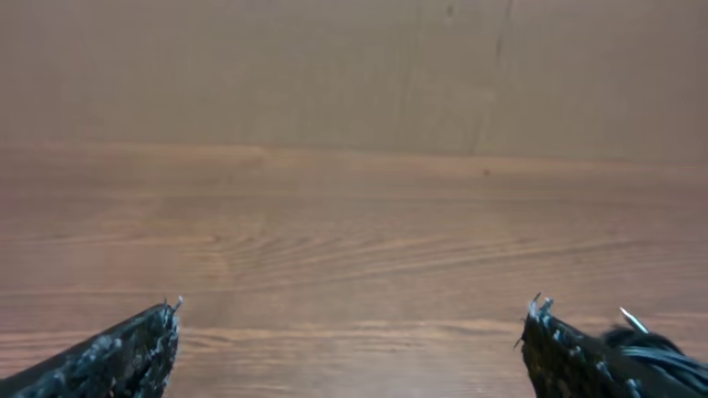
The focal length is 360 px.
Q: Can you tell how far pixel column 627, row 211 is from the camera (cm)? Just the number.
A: 52.1
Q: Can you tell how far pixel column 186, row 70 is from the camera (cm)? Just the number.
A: 54.0
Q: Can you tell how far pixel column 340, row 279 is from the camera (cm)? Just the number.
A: 35.1
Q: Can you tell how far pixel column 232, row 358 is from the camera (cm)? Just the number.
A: 26.8
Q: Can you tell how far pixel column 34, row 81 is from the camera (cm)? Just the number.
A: 52.4
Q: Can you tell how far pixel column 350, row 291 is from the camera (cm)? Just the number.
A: 33.8
